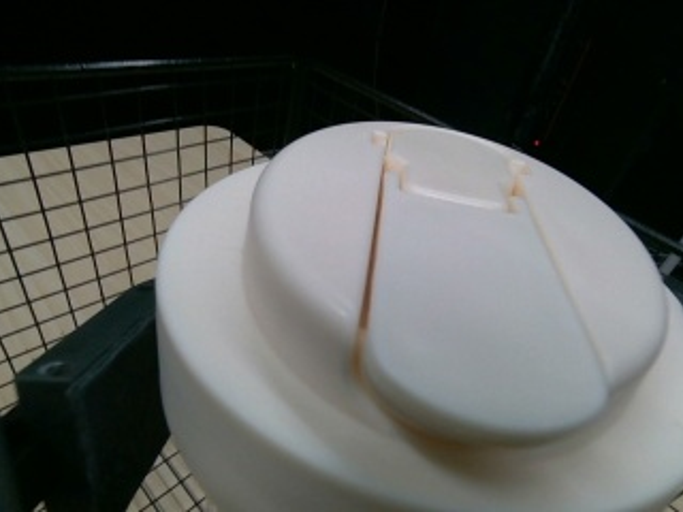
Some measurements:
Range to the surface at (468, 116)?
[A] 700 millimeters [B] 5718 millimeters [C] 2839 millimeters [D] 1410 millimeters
D
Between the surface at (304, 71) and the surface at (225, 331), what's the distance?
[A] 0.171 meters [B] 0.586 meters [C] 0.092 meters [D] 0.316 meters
A
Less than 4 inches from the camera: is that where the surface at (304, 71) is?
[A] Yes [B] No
B
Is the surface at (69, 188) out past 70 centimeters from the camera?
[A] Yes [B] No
B
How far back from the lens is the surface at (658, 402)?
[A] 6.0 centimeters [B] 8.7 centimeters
A
